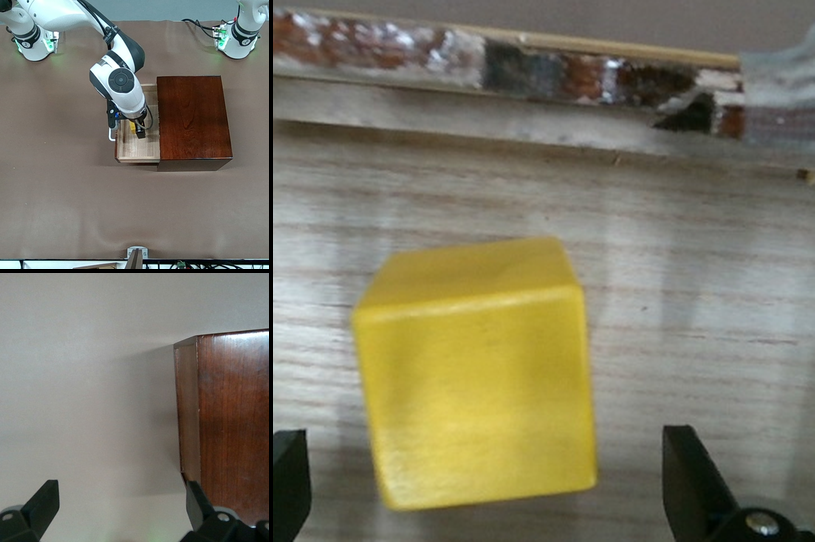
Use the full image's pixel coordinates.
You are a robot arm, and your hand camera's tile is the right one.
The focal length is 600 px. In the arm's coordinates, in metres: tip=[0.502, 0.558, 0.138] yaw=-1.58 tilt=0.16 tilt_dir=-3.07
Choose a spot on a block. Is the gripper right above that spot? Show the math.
Block: at (476, 370)
Going straight down, the gripper lands at: (488, 400)
Error right in the picture: about 0.000 m
Error up in the picture: about 0.039 m
Picture right, in the arm's axes = (cos(yaw), sin(yaw)) = (cos(-1.58), sin(-1.58)) = (-0.009, -1.000)
Picture up, in the arm's axes = (-sin(yaw), cos(yaw)) = (1.000, -0.009)
Move = error right * picture right + error up * picture up = 0.000 * (-0.009, -1.000) + 0.039 * (1.000, -0.009) = (0.039, 0.000) m
Target = tip + move = (0.502, 0.558) + (0.039, 0.000) = (0.541, 0.558) m
Distance to move = sqrt(0.039^2 + 0.000^2) = 0.039 m
Lined up (within 0.02 m)? 0.039 >= 0.02, so no
